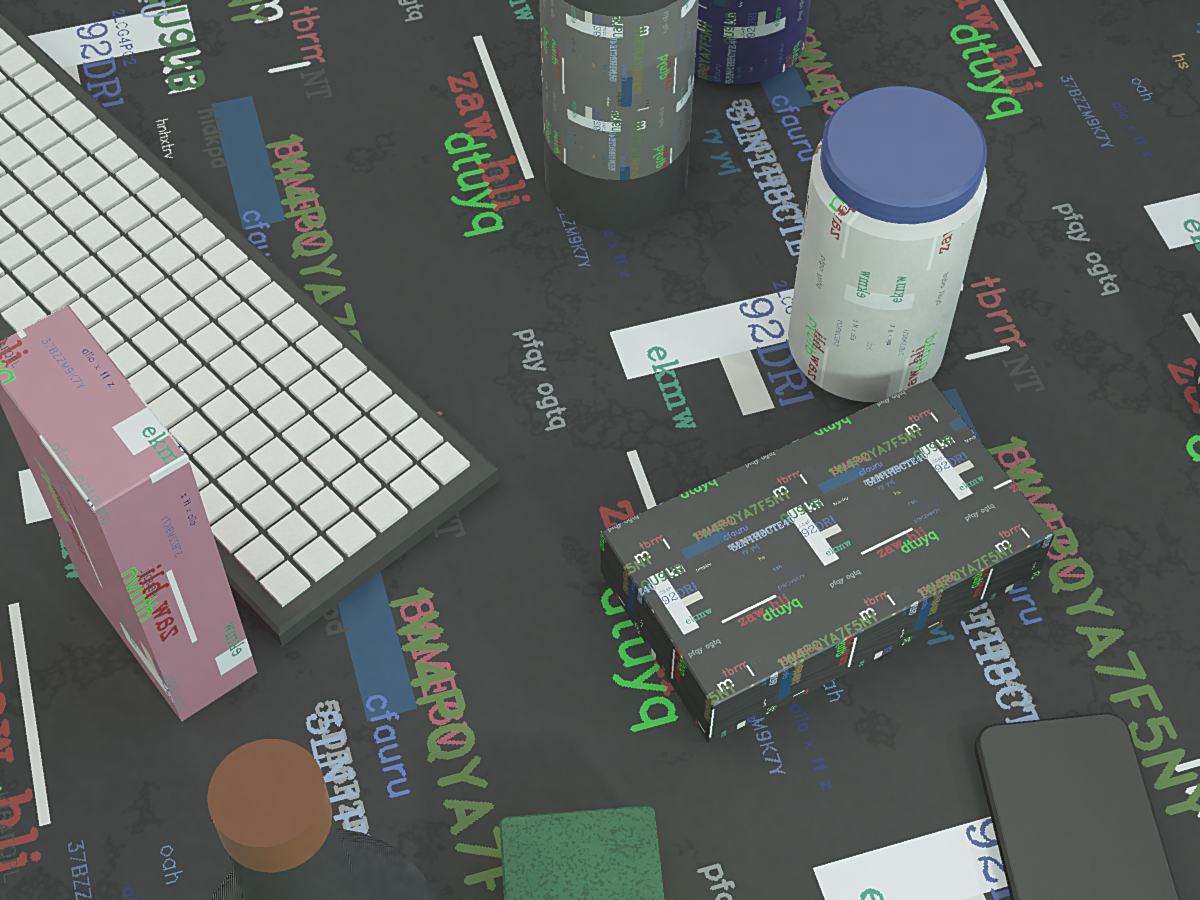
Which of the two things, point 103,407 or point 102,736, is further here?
point 102,736

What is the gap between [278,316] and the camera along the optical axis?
92.9 centimetres

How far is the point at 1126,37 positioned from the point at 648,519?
444mm

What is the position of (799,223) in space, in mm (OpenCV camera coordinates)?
(105, -119, 986)

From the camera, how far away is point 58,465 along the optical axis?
2.286 ft

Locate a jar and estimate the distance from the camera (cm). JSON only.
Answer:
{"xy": [885, 241], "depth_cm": 81.7}

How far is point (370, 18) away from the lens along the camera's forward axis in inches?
42.15

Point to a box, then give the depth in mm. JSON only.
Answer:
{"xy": [125, 509], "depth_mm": 691}

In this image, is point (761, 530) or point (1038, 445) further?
point (1038, 445)

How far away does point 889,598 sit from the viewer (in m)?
0.817

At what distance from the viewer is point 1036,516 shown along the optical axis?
0.841 meters

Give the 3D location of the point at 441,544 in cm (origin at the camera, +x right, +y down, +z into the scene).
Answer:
(-7.4, 4.4, 87.6)

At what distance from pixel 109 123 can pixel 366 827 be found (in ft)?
1.399

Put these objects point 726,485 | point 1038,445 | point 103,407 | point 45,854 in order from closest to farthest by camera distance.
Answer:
point 103,407
point 45,854
point 726,485
point 1038,445

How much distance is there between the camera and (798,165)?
1009 mm

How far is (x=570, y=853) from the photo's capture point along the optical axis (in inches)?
29.87

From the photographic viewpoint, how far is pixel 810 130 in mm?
1023

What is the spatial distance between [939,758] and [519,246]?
345 millimetres

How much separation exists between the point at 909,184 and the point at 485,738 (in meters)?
0.302
